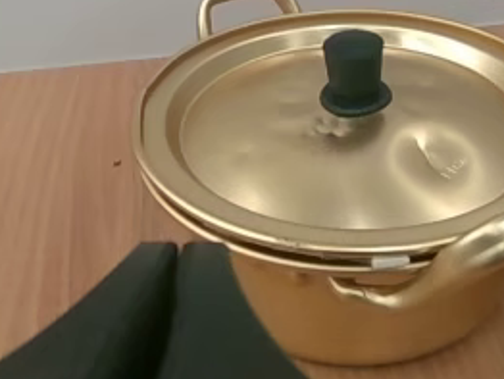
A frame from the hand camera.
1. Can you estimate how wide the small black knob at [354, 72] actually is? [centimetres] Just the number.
2.1
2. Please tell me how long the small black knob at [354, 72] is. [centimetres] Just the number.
3.2
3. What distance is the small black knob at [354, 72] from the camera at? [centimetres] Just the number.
27.3
